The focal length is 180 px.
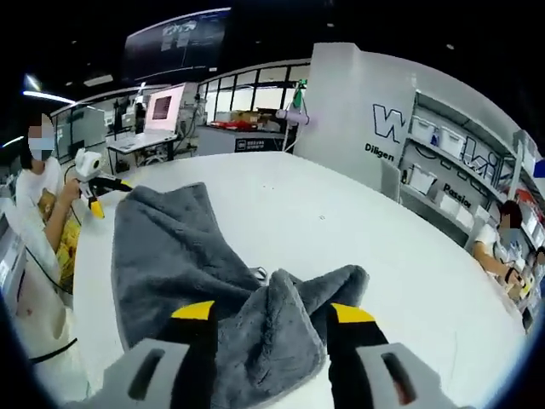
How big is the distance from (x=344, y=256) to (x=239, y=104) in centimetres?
509.2

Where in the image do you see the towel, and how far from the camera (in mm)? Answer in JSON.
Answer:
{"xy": [170, 247], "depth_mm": 278}

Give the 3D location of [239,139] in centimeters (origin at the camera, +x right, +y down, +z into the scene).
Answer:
(-43.7, -103.6, 213.4)

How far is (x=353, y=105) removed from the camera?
197.5 centimetres

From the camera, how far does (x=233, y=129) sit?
6.893 ft

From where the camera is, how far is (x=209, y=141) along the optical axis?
97.95 inches

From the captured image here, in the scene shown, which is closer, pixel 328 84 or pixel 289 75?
pixel 328 84

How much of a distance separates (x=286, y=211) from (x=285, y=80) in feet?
12.456

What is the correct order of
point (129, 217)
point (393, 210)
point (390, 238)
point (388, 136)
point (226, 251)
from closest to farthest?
point (226, 251)
point (129, 217)
point (390, 238)
point (393, 210)
point (388, 136)

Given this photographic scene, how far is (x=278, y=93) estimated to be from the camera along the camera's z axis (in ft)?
10.444

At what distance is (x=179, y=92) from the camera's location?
53.9cm

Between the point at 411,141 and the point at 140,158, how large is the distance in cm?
446.7

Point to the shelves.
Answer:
[465,169]

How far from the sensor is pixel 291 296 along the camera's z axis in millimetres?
174

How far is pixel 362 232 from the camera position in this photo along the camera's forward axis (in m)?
0.457

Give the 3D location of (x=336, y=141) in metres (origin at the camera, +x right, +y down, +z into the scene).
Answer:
(0.939, -1.140, 2.351)

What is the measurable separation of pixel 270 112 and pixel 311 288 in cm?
390.1

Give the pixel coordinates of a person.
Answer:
[47,196]

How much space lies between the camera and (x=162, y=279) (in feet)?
0.709

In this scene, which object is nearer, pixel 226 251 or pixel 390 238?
pixel 226 251
